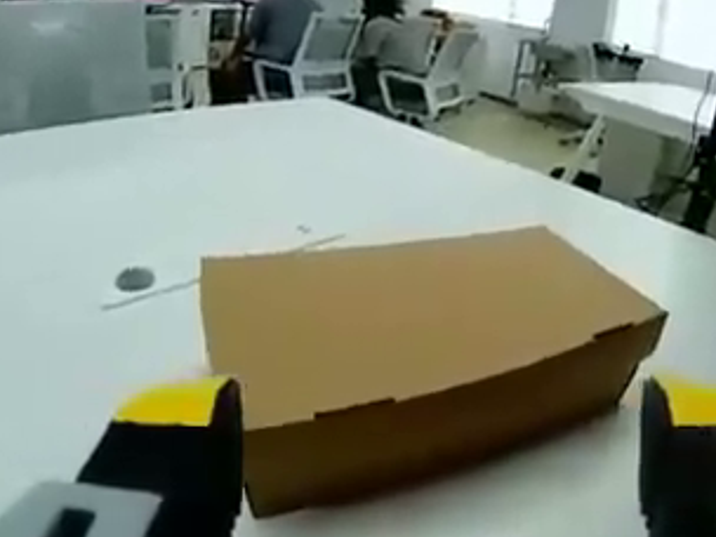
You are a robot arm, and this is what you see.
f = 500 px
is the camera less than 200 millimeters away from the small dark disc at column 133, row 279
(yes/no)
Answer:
no
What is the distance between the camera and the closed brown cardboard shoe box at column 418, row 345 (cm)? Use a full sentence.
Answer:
The camera sees the closed brown cardboard shoe box at column 418, row 345 at a depth of 28.2 centimeters.
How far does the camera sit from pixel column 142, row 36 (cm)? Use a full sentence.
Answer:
The distance between the lens and pixel column 142, row 36 is 96.7 centimeters.
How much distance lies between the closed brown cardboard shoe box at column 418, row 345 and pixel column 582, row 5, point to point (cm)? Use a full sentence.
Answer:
The distance from the closed brown cardboard shoe box at column 418, row 345 to pixel column 582, row 5 is 530.7 centimeters.
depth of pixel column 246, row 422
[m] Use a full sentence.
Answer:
The camera is separated from pixel column 246, row 422 by 0.223 meters.
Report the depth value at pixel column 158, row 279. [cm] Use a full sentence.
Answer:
In camera coordinates, pixel column 158, row 279 has a depth of 46.5 centimeters.
